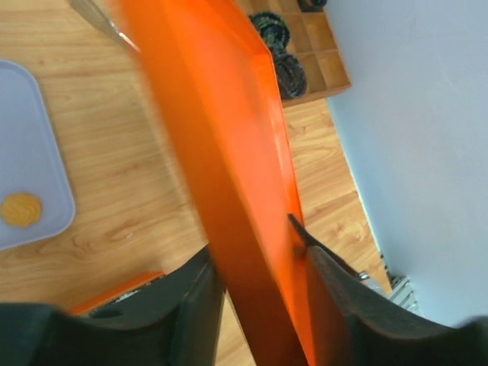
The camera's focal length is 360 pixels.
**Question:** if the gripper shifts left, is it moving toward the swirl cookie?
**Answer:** yes

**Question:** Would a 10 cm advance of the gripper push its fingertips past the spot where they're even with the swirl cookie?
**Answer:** no

